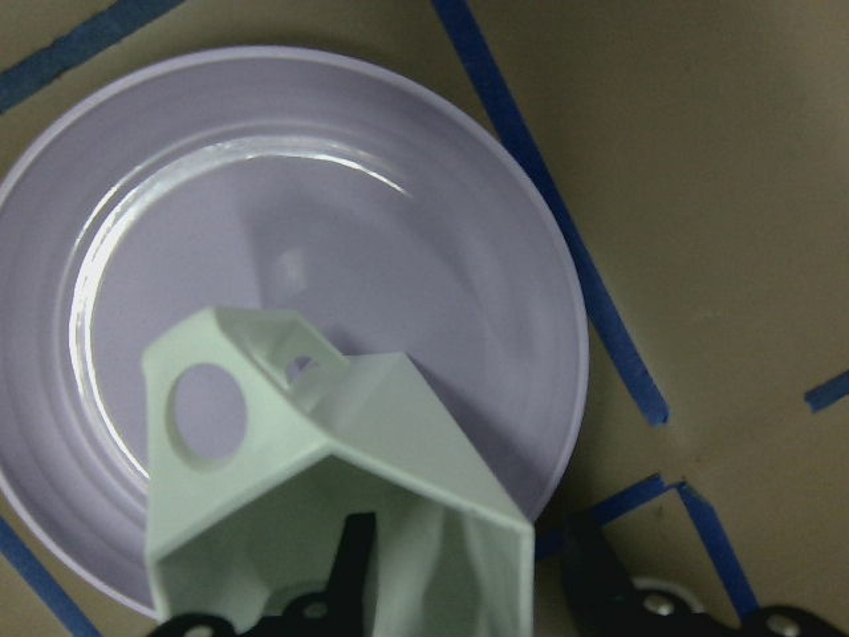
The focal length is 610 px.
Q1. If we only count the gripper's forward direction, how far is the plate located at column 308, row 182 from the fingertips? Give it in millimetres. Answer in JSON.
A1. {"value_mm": 54}

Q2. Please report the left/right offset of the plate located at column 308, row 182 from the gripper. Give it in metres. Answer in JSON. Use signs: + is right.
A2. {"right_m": -0.05}

